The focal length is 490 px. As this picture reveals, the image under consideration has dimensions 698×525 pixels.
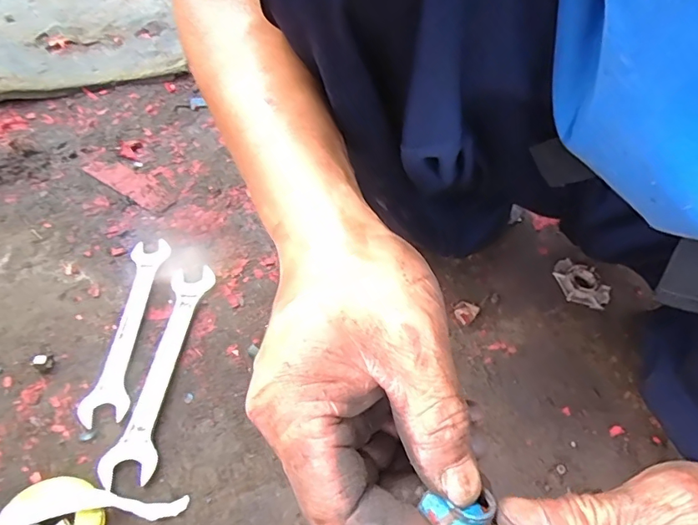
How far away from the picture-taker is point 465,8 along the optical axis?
174 millimetres

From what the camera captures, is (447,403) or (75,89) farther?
(75,89)

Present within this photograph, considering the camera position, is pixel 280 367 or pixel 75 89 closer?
pixel 280 367

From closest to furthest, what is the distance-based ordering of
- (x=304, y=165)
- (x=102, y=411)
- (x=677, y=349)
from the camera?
(x=304, y=165)
(x=677, y=349)
(x=102, y=411)

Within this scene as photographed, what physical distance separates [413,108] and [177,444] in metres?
0.369

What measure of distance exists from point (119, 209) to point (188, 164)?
107 millimetres

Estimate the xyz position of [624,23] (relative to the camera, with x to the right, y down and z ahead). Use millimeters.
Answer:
(83, -72, 147)

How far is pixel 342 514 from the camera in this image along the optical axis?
0.504 feet

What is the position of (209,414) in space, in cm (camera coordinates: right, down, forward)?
(-13.0, 14.1, 45.5)

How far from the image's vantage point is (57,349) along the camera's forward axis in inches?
18.91

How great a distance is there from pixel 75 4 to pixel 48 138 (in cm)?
35.8

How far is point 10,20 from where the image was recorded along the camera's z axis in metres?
0.832

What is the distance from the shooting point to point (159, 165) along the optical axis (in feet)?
2.094

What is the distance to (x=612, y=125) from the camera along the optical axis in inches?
6.92

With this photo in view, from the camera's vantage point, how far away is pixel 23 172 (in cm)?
62.0

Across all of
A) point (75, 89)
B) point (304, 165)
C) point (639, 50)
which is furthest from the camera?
point (75, 89)

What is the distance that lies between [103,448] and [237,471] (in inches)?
4.82

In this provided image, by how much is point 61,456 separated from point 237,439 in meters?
0.153

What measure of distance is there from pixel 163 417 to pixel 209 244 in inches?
7.87

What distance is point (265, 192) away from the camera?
0.213 m

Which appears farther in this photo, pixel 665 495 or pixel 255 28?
pixel 255 28

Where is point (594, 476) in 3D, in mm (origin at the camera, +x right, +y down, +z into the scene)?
(219, 190, 436)

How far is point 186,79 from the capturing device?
28.22 inches
